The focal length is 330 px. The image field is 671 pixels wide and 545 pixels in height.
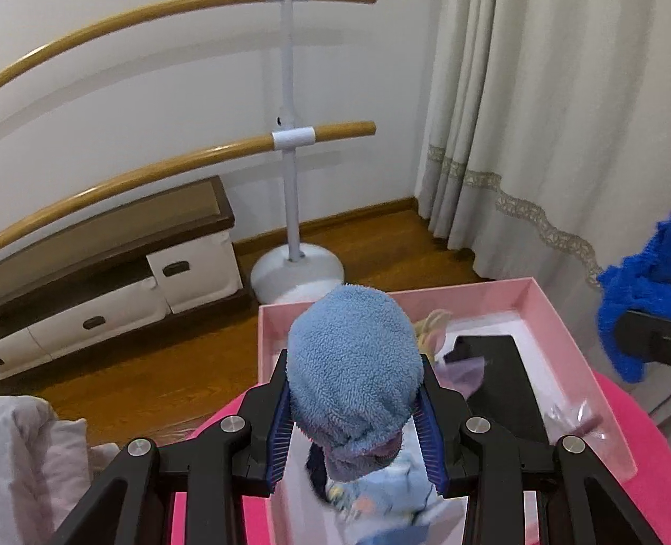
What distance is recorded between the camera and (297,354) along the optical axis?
101 mm

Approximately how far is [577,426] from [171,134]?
4.206 ft

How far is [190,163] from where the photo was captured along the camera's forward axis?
834 mm

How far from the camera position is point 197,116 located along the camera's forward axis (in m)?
1.00

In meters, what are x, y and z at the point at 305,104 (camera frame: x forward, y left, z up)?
(1.165, 0.124, 0.648)

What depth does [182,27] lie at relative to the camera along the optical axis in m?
0.76

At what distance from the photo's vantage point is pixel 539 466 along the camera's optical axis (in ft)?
0.20

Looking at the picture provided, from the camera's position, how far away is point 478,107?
3.377ft

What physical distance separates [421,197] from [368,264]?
0.46m

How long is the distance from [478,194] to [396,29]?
0.77 m

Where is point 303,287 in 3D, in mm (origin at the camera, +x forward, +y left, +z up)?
(1294, 123, -60)

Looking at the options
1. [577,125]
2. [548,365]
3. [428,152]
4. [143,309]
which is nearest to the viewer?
[548,365]

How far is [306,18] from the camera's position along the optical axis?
3.014 feet

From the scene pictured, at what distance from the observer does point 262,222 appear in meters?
1.44

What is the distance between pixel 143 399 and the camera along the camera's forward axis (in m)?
1.01

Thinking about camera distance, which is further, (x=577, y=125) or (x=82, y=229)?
(x=82, y=229)

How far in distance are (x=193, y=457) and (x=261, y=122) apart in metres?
1.25

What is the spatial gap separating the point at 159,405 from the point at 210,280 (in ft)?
1.61

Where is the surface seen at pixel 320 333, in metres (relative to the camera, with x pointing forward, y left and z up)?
(0.100, 0.005, -0.018)

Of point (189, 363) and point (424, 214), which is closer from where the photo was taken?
point (189, 363)

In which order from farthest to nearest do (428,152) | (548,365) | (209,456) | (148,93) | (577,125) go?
1. (428,152)
2. (148,93)
3. (577,125)
4. (548,365)
5. (209,456)

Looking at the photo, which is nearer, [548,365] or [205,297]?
[548,365]

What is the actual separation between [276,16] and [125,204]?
2.813ft
